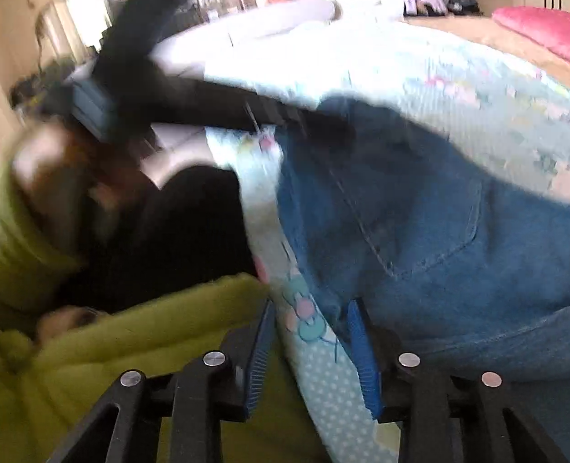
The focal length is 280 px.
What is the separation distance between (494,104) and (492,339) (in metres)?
0.33

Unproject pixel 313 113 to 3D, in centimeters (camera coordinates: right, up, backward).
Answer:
(1.6, 7.0, -15.6)

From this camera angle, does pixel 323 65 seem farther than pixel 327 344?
Yes

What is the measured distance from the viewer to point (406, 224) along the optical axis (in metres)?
0.17

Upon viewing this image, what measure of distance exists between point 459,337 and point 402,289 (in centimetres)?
4.4

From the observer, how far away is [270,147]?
303 mm

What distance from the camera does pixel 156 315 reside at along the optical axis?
0.537 ft

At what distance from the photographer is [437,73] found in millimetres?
354

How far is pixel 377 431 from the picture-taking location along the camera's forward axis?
114 millimetres

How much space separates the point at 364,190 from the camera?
182 millimetres

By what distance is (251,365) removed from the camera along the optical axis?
3.01 inches

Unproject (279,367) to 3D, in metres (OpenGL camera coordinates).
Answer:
(-0.005, -0.092, -0.175)

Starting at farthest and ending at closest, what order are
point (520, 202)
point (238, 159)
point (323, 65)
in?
point (323, 65) > point (238, 159) > point (520, 202)

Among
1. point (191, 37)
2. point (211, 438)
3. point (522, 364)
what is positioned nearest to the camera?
point (211, 438)

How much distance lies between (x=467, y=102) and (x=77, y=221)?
0.44 metres

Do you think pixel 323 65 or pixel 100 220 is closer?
pixel 100 220

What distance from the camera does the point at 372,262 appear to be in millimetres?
160

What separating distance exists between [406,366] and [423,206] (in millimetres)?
132

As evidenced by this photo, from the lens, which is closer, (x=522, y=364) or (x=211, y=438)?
(x=211, y=438)

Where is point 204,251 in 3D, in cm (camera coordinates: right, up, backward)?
(-7.1, -1.8, -24.0)

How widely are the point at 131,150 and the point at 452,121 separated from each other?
0.32 m

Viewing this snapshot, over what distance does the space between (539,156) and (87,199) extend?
1.333ft

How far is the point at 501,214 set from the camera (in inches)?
6.14
